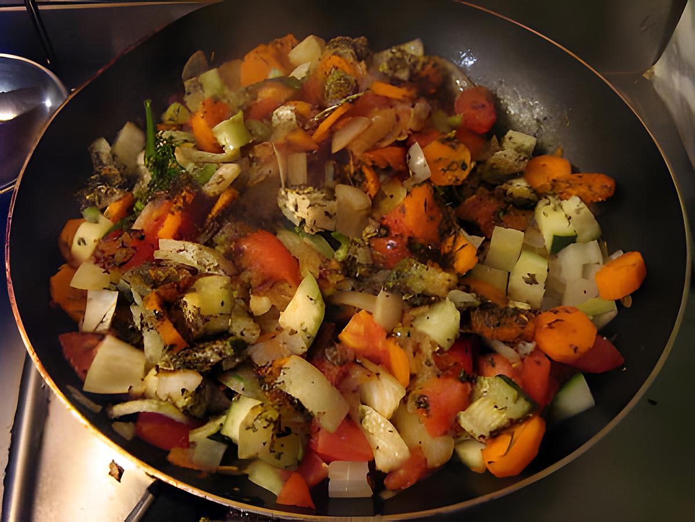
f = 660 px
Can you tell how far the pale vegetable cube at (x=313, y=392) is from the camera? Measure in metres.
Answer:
~0.251 m
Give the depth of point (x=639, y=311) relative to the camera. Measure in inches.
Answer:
~10.9 in
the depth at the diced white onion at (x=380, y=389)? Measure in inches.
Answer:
~10.2 in
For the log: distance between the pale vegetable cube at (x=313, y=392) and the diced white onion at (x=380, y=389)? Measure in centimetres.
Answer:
~2.7 cm
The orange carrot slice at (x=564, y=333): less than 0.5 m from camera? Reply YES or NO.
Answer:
YES
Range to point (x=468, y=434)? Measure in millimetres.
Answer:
~256 mm
